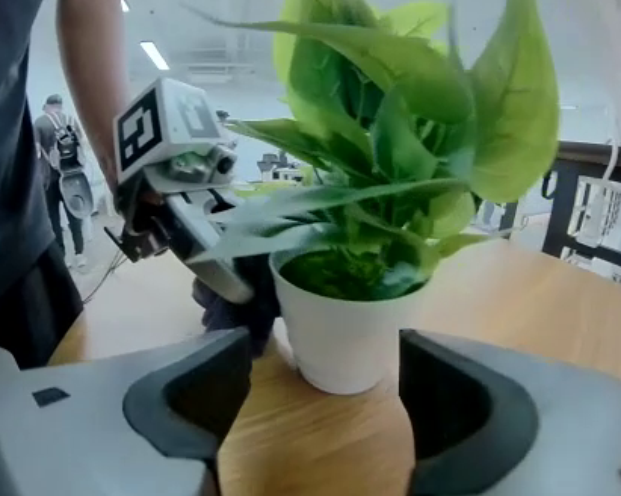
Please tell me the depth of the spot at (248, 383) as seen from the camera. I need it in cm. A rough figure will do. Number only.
11
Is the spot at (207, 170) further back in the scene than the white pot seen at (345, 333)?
yes
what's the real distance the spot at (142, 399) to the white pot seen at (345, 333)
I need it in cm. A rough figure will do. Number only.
11
